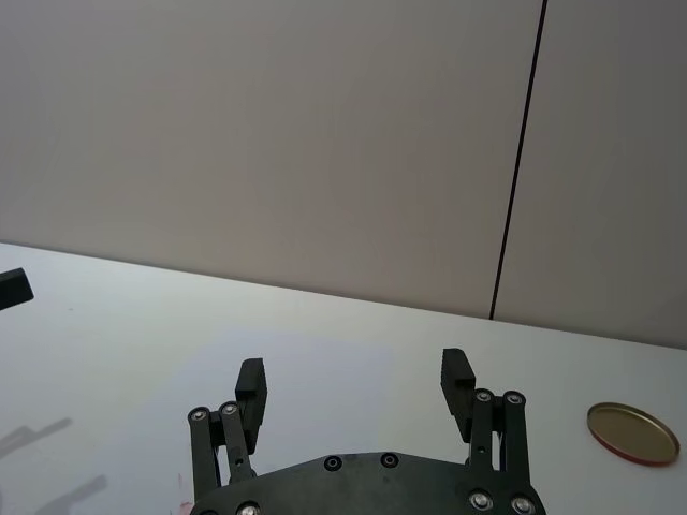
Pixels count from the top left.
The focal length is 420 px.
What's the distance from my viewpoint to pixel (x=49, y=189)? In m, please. 0.658 m
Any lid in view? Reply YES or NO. YES
